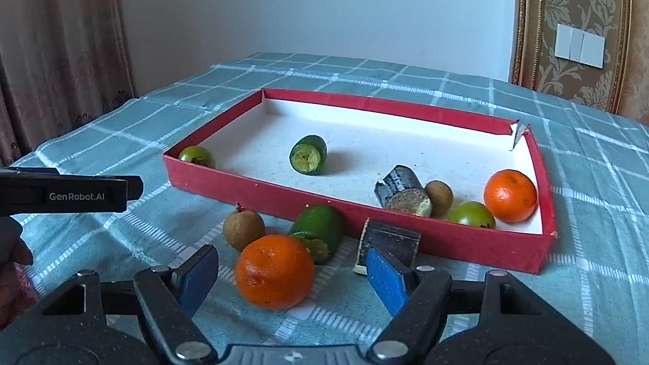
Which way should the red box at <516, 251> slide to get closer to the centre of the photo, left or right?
Left
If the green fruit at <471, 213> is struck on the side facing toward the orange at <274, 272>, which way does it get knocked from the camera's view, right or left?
Right
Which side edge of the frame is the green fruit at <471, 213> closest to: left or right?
Right
